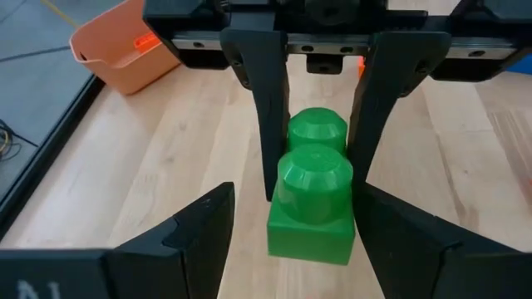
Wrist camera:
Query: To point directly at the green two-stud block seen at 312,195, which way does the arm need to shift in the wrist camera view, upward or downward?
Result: up
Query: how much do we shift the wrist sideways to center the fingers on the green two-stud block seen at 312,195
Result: 0.4cm right
